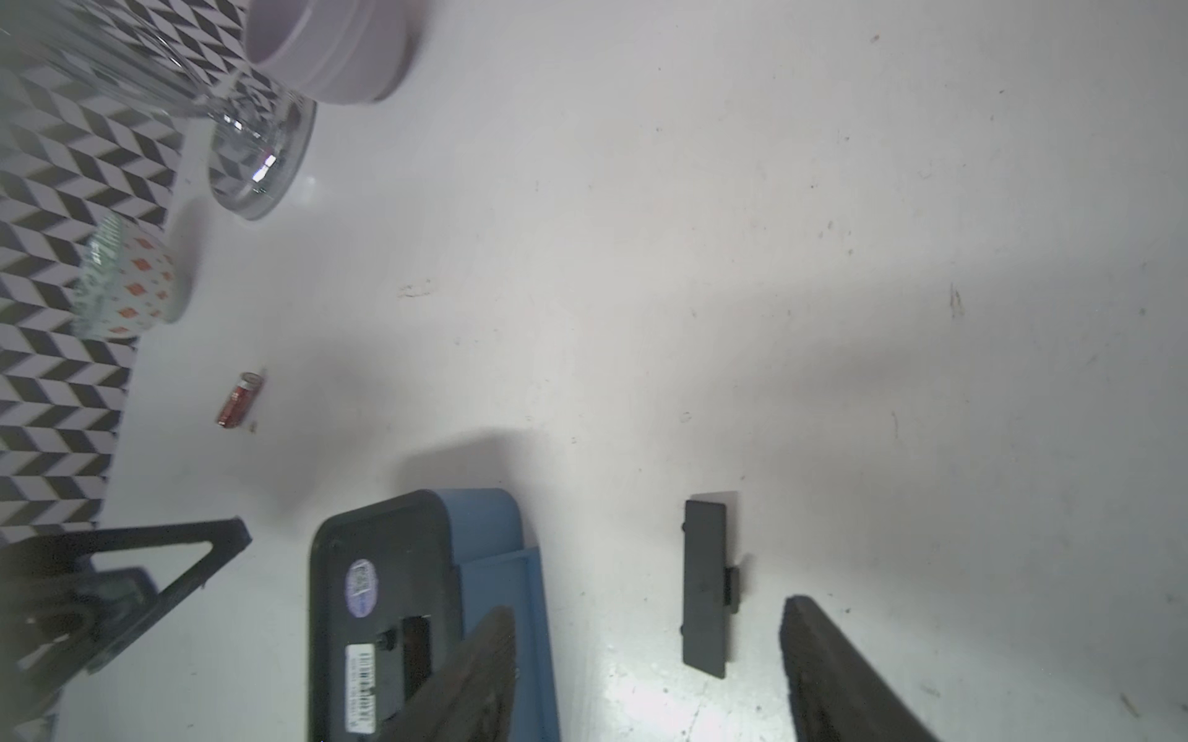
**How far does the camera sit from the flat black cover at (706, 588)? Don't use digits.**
Six inches

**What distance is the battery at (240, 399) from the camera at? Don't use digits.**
Twelve inches

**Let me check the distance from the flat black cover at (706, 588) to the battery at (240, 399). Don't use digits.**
Fourteen inches

